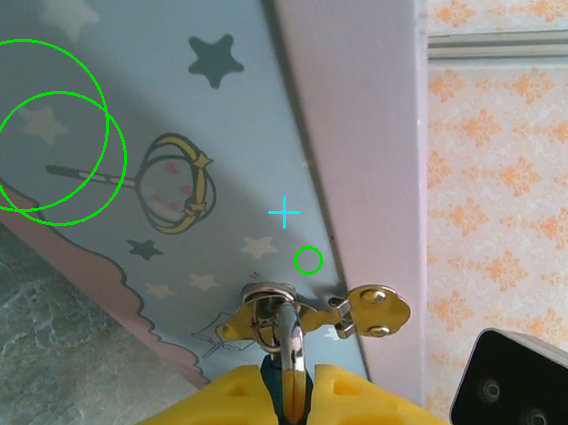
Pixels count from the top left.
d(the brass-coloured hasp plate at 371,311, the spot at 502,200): 0.628m
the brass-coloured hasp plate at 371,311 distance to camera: 0.090m
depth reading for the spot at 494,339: 0.157m
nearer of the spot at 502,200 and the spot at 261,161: the spot at 261,161
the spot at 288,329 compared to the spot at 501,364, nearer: the spot at 288,329
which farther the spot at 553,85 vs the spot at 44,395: the spot at 553,85
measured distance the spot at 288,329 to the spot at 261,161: 0.032m
